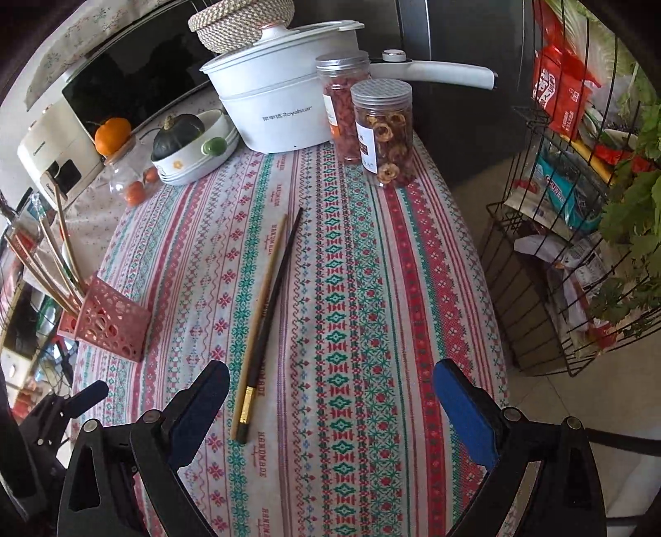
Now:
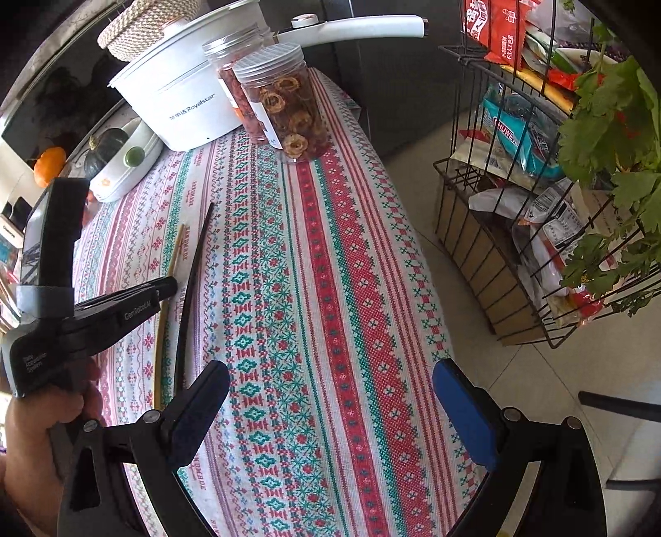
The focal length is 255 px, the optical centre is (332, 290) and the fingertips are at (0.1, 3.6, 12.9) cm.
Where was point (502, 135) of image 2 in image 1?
[551, 191]
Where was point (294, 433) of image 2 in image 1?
[377, 420]
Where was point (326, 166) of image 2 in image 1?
[411, 196]
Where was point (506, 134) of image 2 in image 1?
[555, 191]
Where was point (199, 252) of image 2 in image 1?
[288, 250]
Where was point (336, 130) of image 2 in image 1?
[419, 165]
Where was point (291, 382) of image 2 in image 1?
[379, 375]
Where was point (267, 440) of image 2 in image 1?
[349, 427]
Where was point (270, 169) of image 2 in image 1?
[359, 188]
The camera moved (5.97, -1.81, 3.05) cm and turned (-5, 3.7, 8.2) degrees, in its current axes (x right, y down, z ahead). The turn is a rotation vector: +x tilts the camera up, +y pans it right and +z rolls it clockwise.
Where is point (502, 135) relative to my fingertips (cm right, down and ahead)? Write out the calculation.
Same point in image 1: (551, 191)
Lens distortion: too large to triangulate
Depth ≈ 17.0 cm
Right of the camera ≈ 16.4 cm
Down from the camera ≈ -15.0 cm
Offset = (right, down, depth) − fingertips = (16.4, -15.0, 17.0) − (0.1, 3.6, 12.9) = (16.3, -18.6, 4.1) cm
Between the fingers? no
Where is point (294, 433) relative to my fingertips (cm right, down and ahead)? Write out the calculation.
Same point in image 1: (377, 420)
Lens distortion: too large to triangulate
Depth ≈ 14.9 cm
Right of the camera ≈ -2.5 cm
Down from the camera ≈ 9.4 cm
Offset = (right, down, depth) − fingertips = (-2.5, 9.4, 14.9) − (0.1, 3.6, 12.9) = (-2.6, 5.8, 2.0) cm
Between the fingers? no
